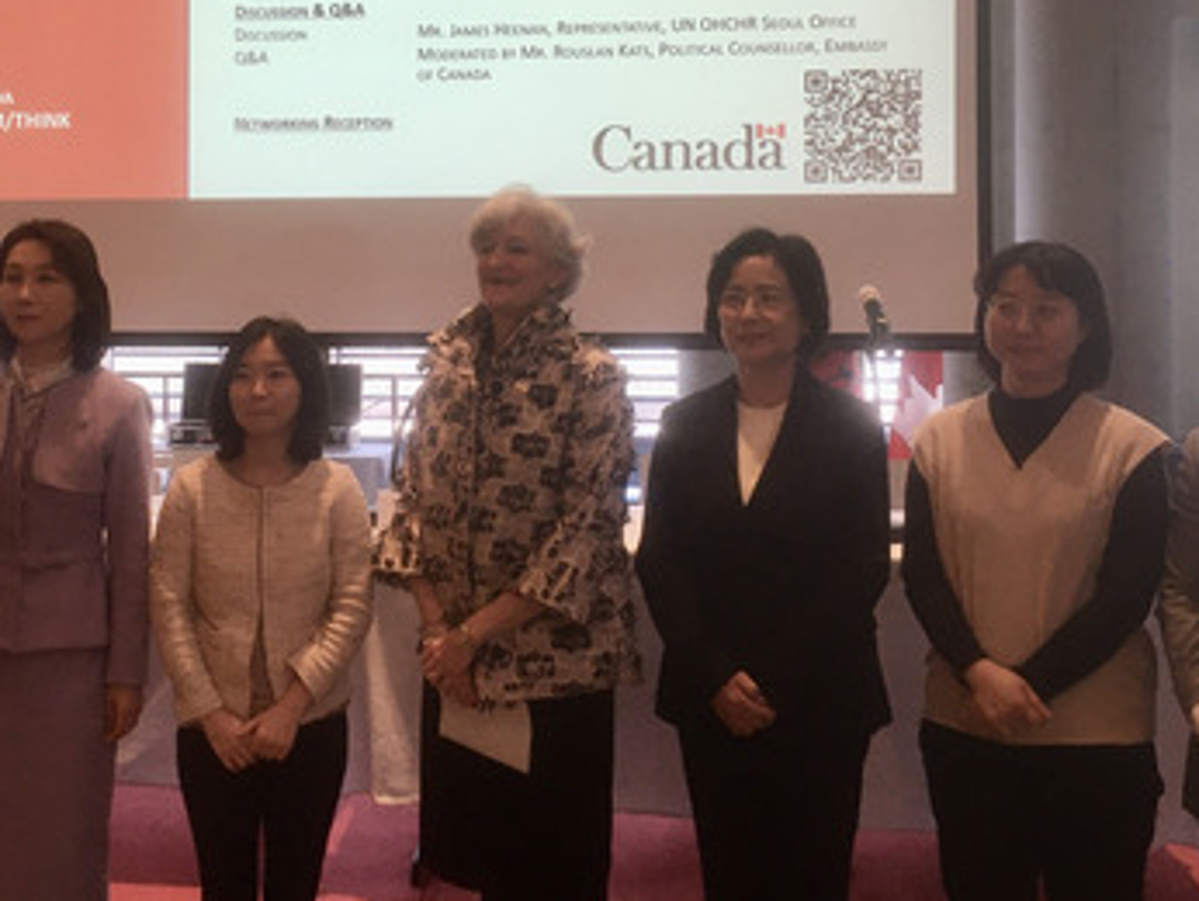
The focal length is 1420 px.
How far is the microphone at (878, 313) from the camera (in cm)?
284.2
